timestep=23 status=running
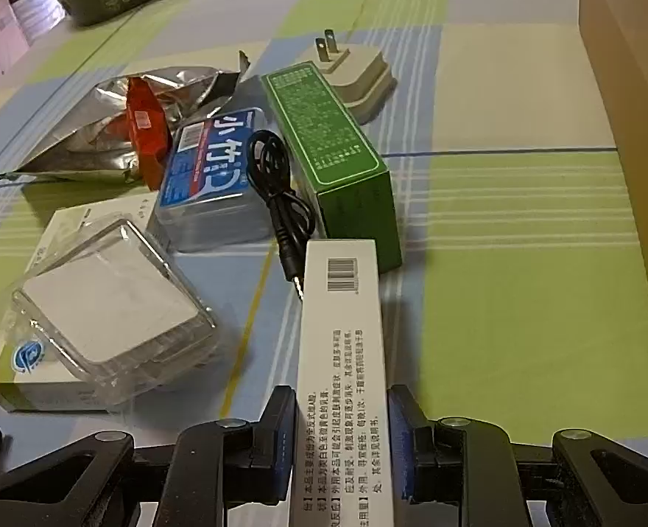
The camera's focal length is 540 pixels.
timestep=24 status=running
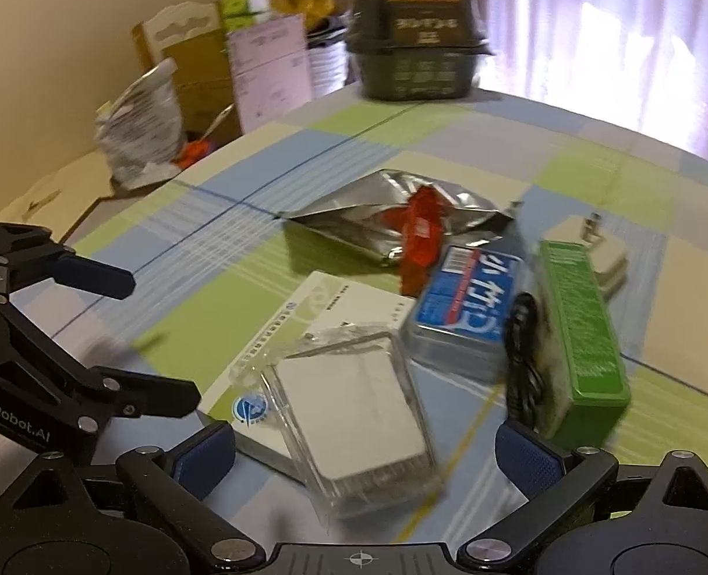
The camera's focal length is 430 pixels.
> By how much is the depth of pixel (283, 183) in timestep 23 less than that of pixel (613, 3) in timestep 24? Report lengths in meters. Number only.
0.681
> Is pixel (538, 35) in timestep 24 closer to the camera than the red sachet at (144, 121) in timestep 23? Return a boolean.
false
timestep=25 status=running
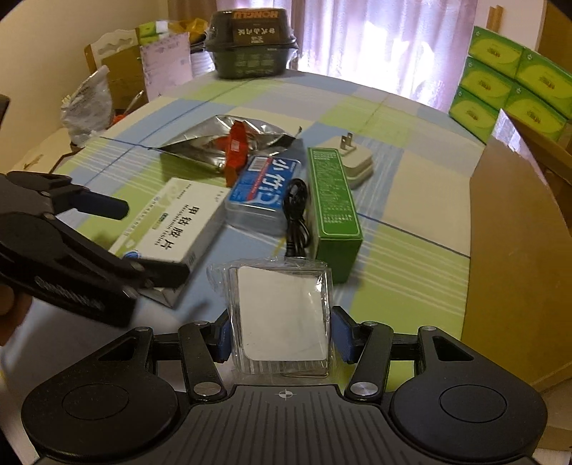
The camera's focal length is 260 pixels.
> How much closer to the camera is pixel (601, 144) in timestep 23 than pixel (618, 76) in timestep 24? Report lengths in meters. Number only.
0.797
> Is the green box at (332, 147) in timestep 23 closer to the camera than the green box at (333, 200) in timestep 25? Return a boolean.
false
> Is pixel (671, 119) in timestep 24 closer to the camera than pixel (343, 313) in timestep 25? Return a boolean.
false
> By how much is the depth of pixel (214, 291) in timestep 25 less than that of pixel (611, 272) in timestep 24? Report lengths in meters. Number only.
0.056
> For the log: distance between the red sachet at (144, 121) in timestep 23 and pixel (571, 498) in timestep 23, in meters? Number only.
0.286
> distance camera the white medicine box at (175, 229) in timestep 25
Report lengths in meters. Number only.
0.208
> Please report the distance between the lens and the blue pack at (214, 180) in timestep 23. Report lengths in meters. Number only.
0.270
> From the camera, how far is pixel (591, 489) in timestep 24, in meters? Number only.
0.068
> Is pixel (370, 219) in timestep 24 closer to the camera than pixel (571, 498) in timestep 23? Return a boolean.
false
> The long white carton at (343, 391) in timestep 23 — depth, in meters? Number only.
0.138
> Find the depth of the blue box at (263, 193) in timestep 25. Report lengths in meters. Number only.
0.232
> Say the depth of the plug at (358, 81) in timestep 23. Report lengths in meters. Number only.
0.320
